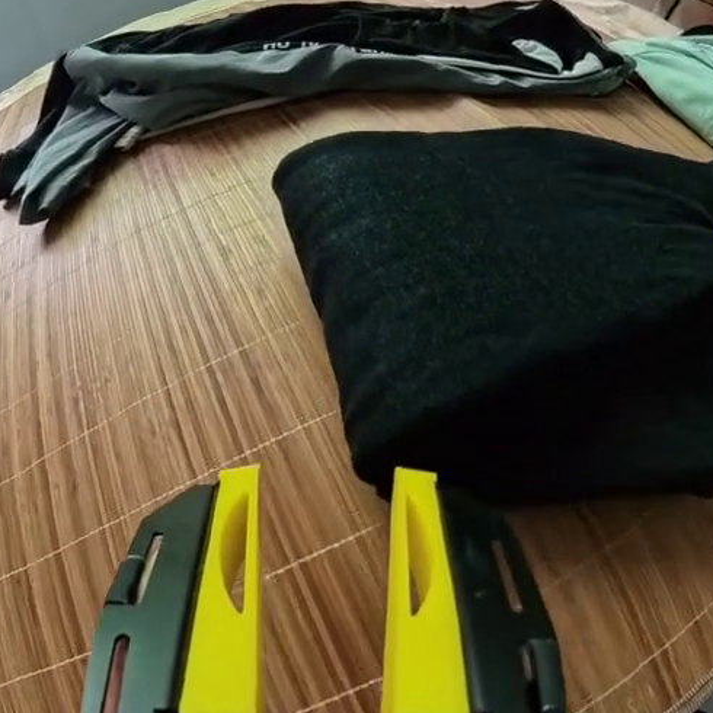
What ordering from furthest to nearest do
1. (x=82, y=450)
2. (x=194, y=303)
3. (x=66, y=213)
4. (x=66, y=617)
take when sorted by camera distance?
1. (x=66, y=213)
2. (x=194, y=303)
3. (x=82, y=450)
4. (x=66, y=617)

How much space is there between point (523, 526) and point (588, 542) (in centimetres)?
4.5

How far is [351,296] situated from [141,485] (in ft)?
0.583

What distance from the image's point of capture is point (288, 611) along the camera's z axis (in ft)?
0.620

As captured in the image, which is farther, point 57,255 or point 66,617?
point 57,255

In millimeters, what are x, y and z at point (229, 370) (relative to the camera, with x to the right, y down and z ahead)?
(-87, 7, 277)

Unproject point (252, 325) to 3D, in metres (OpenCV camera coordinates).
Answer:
(-0.074, -0.025, 0.297)

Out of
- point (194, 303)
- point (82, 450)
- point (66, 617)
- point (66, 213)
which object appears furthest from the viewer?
point (66, 213)

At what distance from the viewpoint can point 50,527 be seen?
0.219 metres

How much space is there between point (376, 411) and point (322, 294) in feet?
0.300

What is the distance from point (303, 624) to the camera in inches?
7.28

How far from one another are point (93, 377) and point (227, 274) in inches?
5.30

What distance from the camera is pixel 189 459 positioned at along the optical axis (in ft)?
0.796

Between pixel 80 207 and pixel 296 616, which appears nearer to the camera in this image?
pixel 296 616

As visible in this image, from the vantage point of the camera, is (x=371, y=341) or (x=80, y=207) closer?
(x=371, y=341)

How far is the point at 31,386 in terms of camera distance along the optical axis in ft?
0.937

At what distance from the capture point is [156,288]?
0.327 metres

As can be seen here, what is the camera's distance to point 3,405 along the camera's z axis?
0.908 ft

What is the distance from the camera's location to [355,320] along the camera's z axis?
0.753ft

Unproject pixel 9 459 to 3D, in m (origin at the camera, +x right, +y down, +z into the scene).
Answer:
(-0.278, 0.062, 0.249)

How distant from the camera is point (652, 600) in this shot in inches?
7.25

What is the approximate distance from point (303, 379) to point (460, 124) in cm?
38.7

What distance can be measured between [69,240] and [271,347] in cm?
29.9
